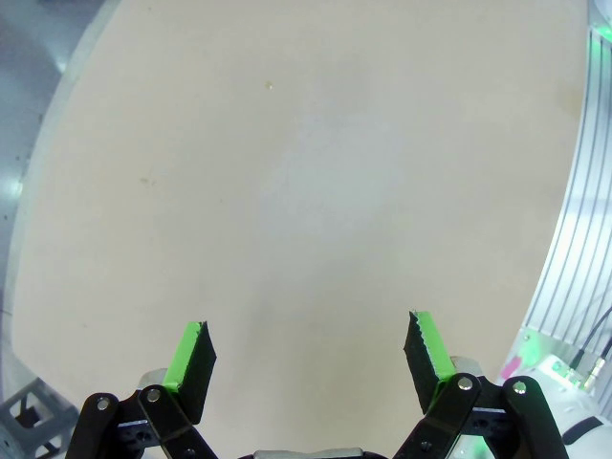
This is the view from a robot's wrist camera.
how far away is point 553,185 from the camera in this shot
Depth: 0.308 m.
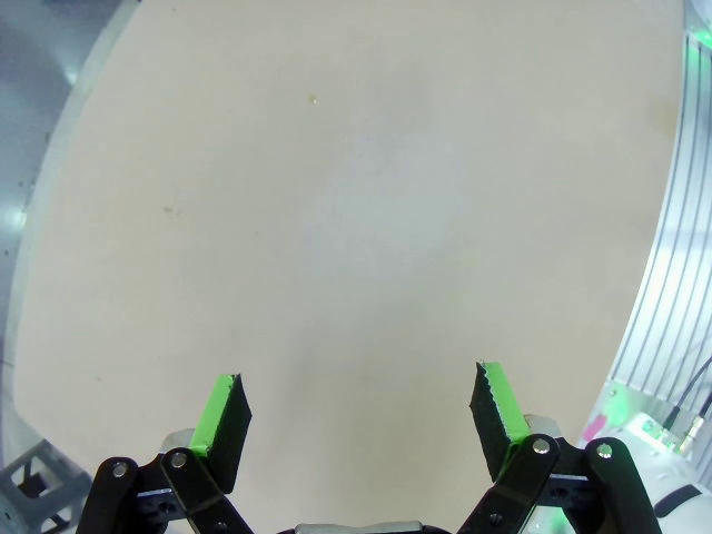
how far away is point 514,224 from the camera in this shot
Depth: 0.318 m.
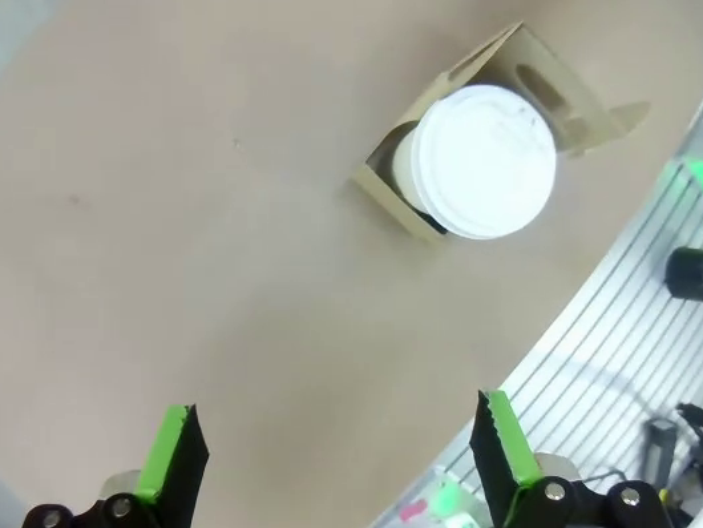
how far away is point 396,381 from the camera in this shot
Depth: 0.443 m.
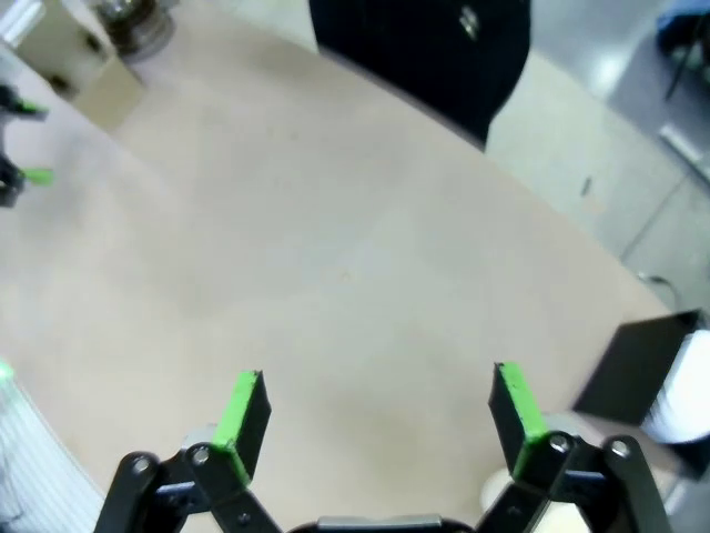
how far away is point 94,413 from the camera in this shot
Depth: 0.399 m.
